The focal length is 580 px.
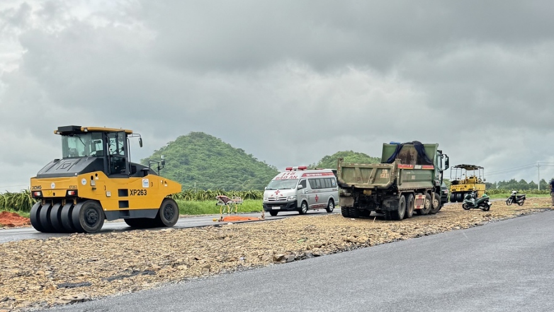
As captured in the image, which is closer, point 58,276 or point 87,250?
point 58,276

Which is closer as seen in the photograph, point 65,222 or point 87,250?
point 87,250

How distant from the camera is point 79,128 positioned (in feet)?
66.8

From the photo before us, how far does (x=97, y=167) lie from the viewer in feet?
66.3

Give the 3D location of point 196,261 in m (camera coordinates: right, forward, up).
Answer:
(-1.76, 12.66, -2.30)

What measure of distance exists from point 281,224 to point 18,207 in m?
16.3

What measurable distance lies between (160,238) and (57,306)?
8772 millimetres

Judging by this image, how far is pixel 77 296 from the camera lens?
909 cm

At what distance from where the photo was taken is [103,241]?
16.5 metres

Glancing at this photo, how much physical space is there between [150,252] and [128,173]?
287 inches

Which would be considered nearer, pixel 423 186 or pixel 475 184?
pixel 423 186

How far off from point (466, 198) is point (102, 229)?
1973 centimetres

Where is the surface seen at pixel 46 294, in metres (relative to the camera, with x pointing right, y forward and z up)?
(-3.81, 9.64, -2.28)

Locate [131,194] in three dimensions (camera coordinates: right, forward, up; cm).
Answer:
(-525, 2102, -138)

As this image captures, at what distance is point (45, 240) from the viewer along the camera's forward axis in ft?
55.0

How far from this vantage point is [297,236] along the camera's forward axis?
17.5 metres

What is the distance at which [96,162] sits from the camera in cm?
2023

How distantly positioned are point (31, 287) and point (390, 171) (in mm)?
16127

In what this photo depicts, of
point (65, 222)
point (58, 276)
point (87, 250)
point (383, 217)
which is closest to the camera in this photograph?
point (58, 276)

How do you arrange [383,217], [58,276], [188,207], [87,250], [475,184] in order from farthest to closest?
[475,184], [188,207], [383,217], [87,250], [58,276]

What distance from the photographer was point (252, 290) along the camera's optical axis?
893 cm

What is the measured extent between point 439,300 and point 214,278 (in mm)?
4114

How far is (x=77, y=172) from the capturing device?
19.5 metres
